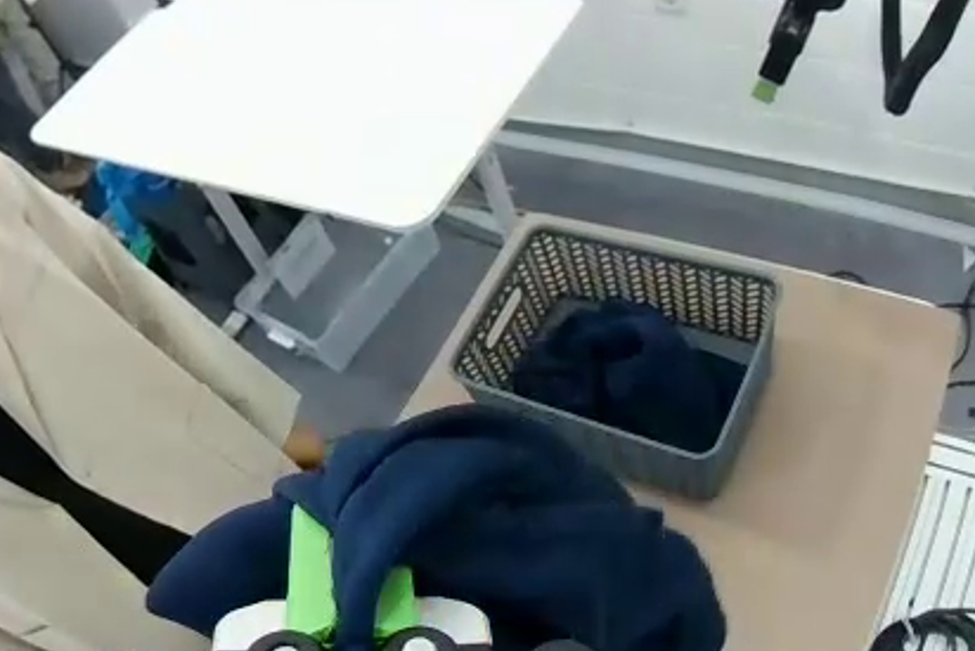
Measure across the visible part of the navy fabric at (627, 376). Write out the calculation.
True span ≈ 12.9 cm
Edge pixels: (612, 424), (650, 307)
Apparent span = √((650 - 612)² + (424 - 307)²) = 123 px
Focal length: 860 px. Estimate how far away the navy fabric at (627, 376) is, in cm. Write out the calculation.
Depth = focal length × true span / apparent span = 860 × 12.9 / 123 = 90.2 cm
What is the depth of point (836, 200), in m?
1.97
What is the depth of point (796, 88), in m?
1.82
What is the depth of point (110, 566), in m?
0.90
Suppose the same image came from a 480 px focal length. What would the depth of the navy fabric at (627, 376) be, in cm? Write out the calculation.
Depth = focal length × true span / apparent span = 480 × 12.9 / 123 = 50.3 cm
